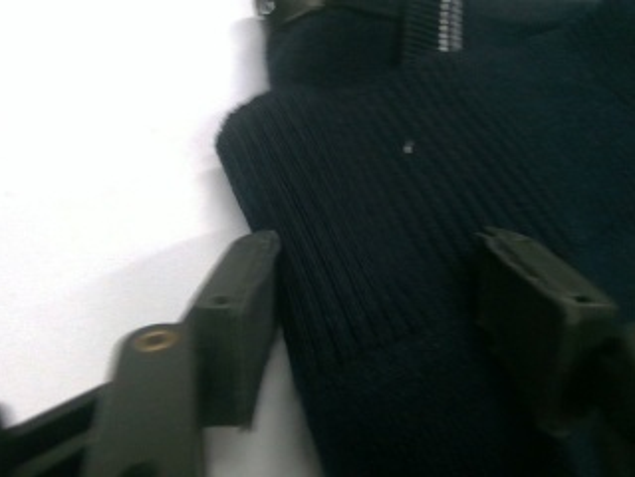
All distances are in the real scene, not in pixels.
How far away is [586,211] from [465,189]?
0.039m

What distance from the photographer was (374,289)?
97mm

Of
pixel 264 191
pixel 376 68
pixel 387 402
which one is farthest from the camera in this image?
pixel 376 68

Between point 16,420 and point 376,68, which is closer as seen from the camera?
point 16,420

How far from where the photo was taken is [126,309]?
0.102m

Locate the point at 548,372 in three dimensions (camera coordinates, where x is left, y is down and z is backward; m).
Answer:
(-0.038, 0.022, -0.069)

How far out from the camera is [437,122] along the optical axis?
12.3 cm

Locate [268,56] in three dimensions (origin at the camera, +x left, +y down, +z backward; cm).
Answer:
(1.5, -5.7, -13.5)

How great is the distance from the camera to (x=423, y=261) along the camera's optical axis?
9.6 centimetres

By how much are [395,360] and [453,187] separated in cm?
5.4

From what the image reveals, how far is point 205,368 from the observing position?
67mm

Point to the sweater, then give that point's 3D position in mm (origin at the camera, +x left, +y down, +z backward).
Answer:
(548,130), at (-72, -33, -130)

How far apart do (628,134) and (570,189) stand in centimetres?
3.9

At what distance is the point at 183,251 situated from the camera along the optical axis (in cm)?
11.2

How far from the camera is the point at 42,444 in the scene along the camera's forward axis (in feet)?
0.193

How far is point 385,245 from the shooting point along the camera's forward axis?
0.338ft

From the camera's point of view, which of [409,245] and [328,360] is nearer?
[328,360]

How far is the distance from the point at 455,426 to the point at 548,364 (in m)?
0.020
